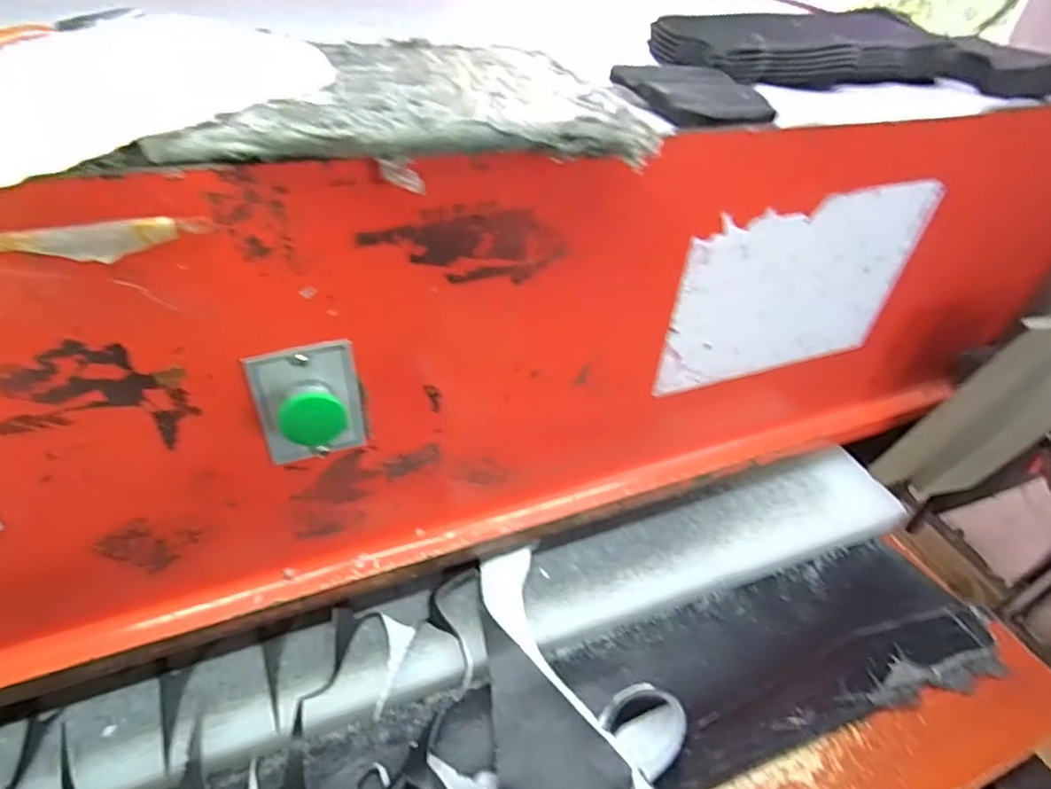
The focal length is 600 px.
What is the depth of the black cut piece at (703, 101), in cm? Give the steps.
Edges: (611, 72), (775, 115)
Actual span ≈ 11.8 cm
Span in pixels = √((775 − 611)² + (115 − 72)²) = 170 px
Distance = focal length × actual span ÷ span in pixels = 600 × 11.8 ÷ 170 = 41.6 cm
